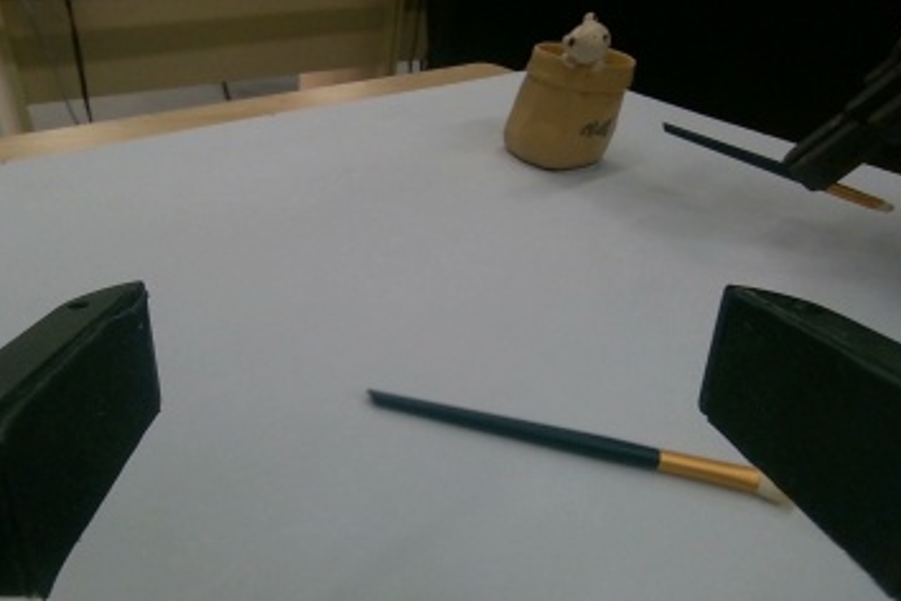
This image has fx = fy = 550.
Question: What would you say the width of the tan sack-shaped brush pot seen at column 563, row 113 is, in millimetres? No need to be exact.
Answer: 74mm

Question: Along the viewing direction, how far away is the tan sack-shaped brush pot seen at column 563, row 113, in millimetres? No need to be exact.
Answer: 393mm

